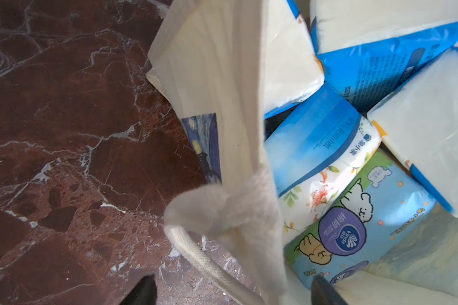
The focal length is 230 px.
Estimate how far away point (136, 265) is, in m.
0.270
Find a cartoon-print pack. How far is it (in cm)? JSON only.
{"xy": [384, 204], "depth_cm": 18.3}
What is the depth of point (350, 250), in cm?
20.0
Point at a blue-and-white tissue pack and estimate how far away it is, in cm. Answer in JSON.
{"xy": [393, 8], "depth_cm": 14.7}
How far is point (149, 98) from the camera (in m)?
0.289
